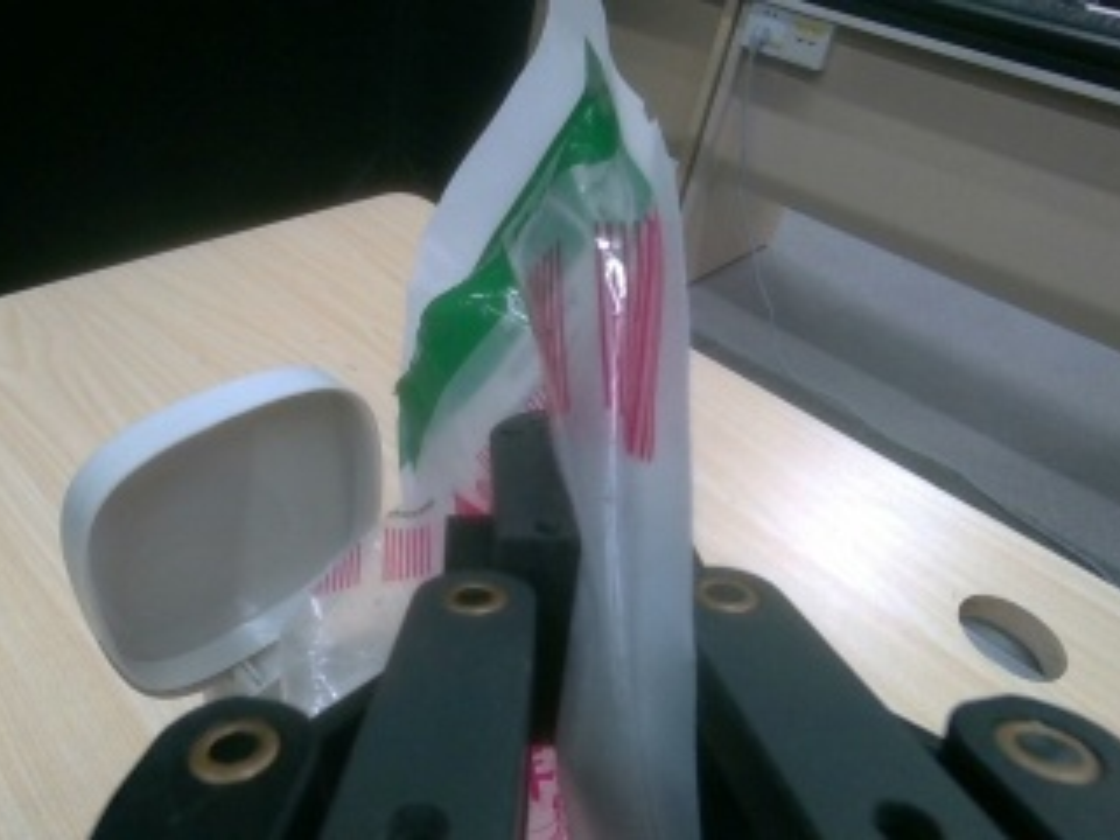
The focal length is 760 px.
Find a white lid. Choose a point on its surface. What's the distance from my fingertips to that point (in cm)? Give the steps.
Where the fingertips would meet: at (541, 464), depth ≈ 11.2 cm
White lid: at (222, 498), depth ≈ 16.8 cm
Ahead = object depth - fingertip depth = 16.8 - 11.2 = 5.6 cm
Right of the fingertips ≈ -6.6 cm
Down from the fingertips ≈ 1.1 cm
Distance = √(ahead² + right² + down²) = √(5.6² + (-6.6)² + 1.1²) = 8.7 cm
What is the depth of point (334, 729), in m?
0.061
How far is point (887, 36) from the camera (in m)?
1.375
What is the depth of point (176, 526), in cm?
16.3
